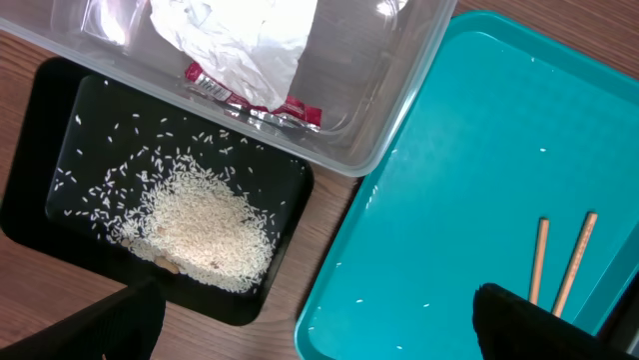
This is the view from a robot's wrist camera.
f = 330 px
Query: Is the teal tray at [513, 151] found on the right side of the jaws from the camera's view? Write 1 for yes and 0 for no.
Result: 1
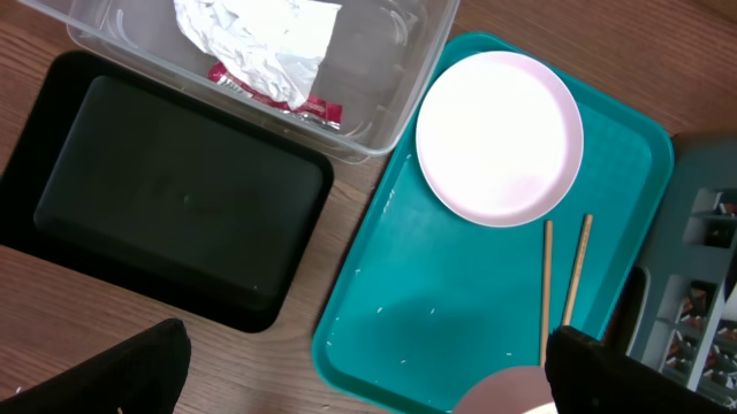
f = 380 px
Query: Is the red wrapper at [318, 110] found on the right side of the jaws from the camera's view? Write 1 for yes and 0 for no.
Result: 0
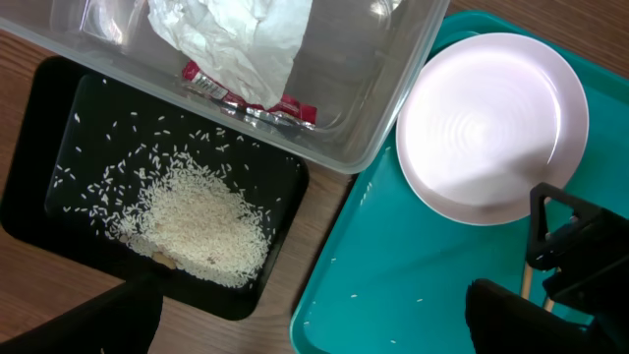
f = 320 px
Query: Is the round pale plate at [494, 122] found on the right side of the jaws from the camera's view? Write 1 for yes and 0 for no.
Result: 1
